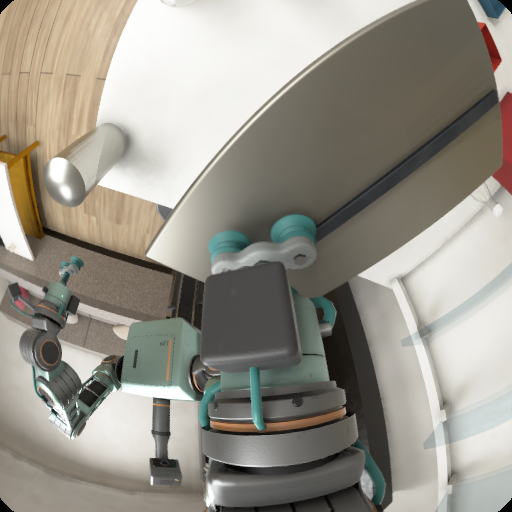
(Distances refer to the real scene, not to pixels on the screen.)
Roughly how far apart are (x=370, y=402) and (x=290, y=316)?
3.573 feet

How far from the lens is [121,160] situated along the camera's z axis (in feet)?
1.237

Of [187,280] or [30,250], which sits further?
[30,250]

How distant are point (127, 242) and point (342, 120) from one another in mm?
2155

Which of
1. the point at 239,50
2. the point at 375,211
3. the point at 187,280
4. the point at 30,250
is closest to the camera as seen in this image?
the point at 375,211

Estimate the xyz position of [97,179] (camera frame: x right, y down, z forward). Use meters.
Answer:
(-0.274, -0.132, 0.280)

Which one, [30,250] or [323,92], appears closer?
[323,92]

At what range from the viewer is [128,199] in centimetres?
145.6

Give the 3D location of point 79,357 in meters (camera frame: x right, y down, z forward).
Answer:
(-2.408, 1.385, 1.951)

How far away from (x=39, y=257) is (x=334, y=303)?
2527mm

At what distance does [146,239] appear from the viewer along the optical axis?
1806 mm

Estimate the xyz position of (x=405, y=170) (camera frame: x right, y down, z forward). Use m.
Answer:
(0.100, -0.057, 0.110)

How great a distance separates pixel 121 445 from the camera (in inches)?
60.30

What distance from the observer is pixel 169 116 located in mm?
326

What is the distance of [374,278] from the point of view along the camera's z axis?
829 millimetres

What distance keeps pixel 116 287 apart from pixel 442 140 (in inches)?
83.75

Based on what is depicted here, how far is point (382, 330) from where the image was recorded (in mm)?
1004

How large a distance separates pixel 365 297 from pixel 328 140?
1300 millimetres

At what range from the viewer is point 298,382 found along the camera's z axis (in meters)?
0.069

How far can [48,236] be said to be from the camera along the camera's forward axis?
4.708 feet

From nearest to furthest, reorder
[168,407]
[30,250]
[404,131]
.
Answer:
[404,131], [168,407], [30,250]

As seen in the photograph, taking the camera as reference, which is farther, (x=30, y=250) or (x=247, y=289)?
(x=30, y=250)

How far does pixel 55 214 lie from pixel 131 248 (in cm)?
93.7
